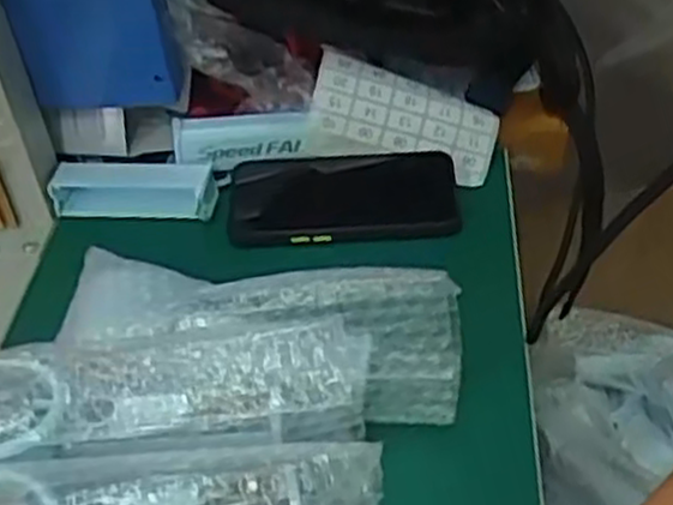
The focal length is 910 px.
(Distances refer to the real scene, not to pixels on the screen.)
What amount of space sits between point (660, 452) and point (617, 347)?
15.0 centimetres

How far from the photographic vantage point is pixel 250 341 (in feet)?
1.367

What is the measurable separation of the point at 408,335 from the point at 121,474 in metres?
0.140

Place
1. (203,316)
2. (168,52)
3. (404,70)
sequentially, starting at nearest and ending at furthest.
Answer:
(203,316) → (168,52) → (404,70)

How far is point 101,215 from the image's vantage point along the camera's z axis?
614mm

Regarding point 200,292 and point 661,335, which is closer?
point 200,292

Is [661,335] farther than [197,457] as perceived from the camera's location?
Yes

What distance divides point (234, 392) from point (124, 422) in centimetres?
5.0

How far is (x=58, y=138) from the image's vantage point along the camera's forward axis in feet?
2.078

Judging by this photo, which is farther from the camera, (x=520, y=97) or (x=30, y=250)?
(x=520, y=97)

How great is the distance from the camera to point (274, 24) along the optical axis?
63.8 centimetres

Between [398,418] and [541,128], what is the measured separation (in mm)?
271

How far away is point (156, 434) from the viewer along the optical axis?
0.408m

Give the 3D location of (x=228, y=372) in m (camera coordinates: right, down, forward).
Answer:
(-0.048, 0.054, 0.414)

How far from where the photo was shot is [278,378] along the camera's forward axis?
41.3 cm

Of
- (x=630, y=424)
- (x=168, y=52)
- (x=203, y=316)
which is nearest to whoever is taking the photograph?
(x=203, y=316)

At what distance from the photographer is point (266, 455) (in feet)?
1.303

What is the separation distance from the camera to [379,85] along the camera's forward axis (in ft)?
2.032

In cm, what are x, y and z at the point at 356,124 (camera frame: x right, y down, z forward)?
(1.4, -8.6, 62.1)

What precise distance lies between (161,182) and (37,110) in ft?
0.294

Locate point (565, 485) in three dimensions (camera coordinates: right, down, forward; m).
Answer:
(0.214, 0.217, 0.830)

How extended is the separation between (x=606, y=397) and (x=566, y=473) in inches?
6.46

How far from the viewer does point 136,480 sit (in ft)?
1.238
